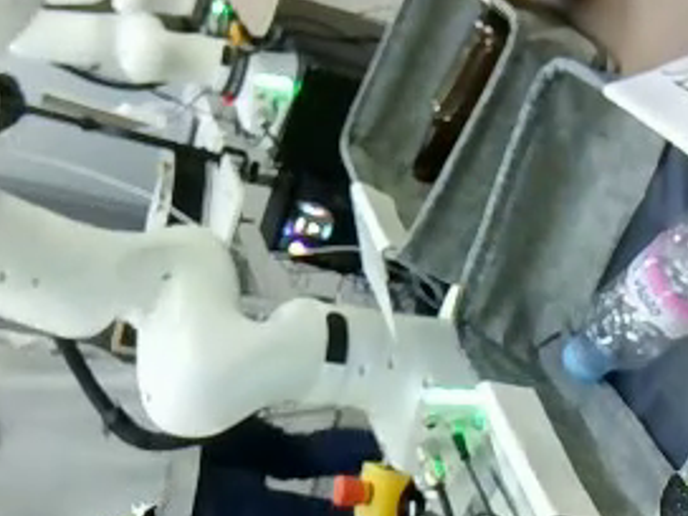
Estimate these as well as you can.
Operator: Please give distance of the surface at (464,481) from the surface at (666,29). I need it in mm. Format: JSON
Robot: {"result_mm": 561}
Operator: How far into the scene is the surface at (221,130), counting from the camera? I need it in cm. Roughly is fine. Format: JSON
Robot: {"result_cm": 219}
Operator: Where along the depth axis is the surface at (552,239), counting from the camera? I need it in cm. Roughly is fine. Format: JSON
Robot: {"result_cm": 66}
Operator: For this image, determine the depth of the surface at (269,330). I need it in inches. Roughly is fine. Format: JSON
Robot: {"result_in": 37}
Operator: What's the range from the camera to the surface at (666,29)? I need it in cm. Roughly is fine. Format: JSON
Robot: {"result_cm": 63}
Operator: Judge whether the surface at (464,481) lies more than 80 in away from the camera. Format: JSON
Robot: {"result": false}
